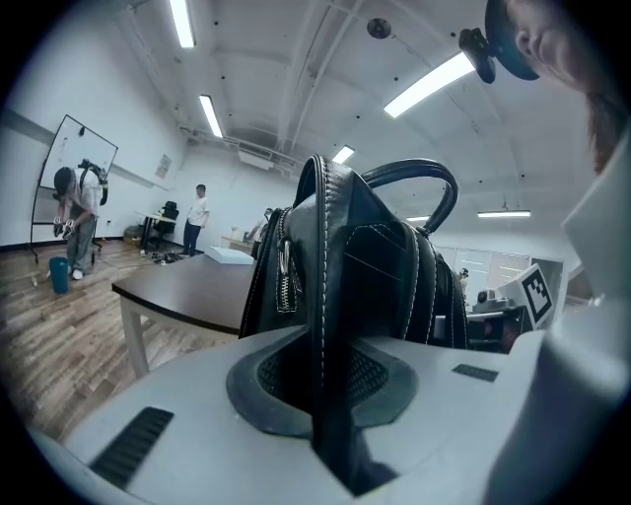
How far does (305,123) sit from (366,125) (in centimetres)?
132.9

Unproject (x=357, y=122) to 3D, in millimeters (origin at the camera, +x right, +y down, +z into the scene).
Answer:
(814, -2590, 2384)

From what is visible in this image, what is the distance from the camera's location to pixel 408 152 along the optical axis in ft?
8.866

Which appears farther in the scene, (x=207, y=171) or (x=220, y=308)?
(x=207, y=171)

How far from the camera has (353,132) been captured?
2.683 m

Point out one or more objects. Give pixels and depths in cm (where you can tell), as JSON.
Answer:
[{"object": "backpack", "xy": [364, 255]}, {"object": "table", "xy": [188, 287], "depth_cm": 46.5}]

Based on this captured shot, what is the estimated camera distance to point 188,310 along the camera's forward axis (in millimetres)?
342

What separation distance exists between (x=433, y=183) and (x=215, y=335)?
524.3 centimetres

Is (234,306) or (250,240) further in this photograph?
(250,240)

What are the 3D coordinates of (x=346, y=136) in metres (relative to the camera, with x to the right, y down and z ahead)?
(0.672, -2.605, 2.846)

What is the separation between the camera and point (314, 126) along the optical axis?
9.032 ft

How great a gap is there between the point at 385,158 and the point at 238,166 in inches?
162.04

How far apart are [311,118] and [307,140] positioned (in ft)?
2.392

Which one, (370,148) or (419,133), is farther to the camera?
(370,148)

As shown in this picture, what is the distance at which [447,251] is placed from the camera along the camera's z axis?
4.444 meters

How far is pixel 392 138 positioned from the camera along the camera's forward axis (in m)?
2.499

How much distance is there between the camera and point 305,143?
3.382 metres

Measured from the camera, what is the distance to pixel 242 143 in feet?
9.994
